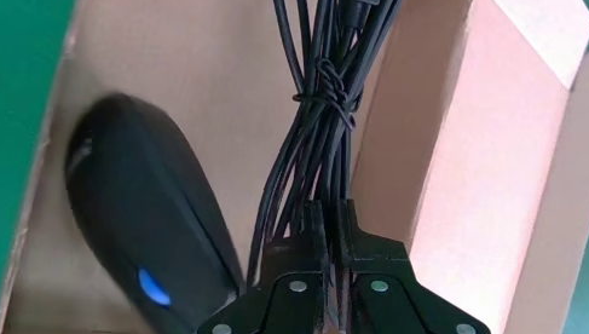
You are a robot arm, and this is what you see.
Question: Compare the depth of the surface at (483, 179) and the surface at (50, 16); which is closer to the camera?
Answer: The surface at (50, 16)

Question: Compute the norm of the vector from the surface at (50, 16) to the surface at (45, 73). Report lengths in inches.
Answer: 0.9 inches

Question: Tell me the distance from the camera to the surface at (156, 172). Report lengths in inches.
Answer: 8.1 inches

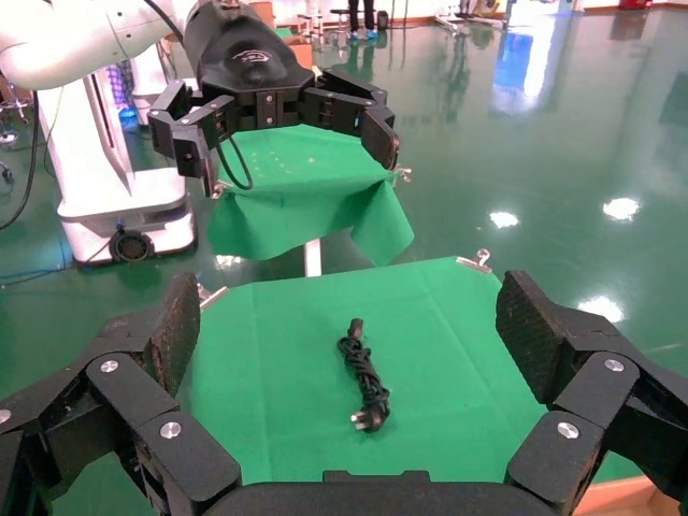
Question: Compare the depth of the surface at (123, 342) and the surface at (464, 116); which is closer to the camera?
Answer: The surface at (123, 342)

Question: Compute the norm of the vector from the surface at (561, 375) to the surface at (644, 367). Report lengths in inches.
Answer: 0.7 inches

Question: Tell me the distance from the camera to the surface at (460, 376). Report lengths in inches.
Answer: 27.9 inches

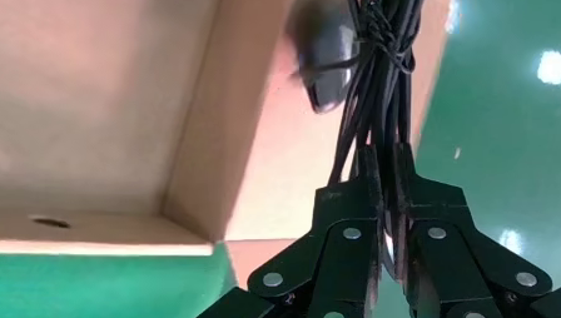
Question: Compare the depth of the surface at (258, 252) and the surface at (56, 89); which is closer to the camera?
Answer: The surface at (56, 89)

Question: Compute the norm of the vector from the surface at (258, 252) to the surface at (519, 14). Report lengths in inches.
Answer: 14.3 inches

Question: Tell me the distance from the camera to the surface at (125, 209). Report lengths in inches.
Answer: 13.8 inches

